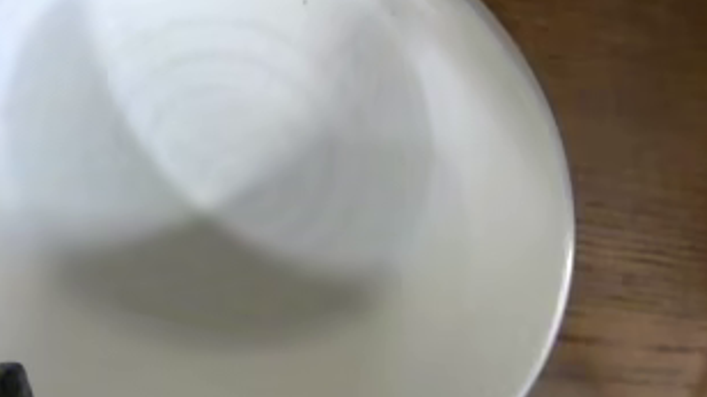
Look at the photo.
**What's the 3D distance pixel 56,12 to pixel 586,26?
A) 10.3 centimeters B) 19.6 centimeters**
A

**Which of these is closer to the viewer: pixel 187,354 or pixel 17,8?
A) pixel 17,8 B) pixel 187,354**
A

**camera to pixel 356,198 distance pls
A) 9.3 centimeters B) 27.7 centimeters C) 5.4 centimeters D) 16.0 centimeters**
D

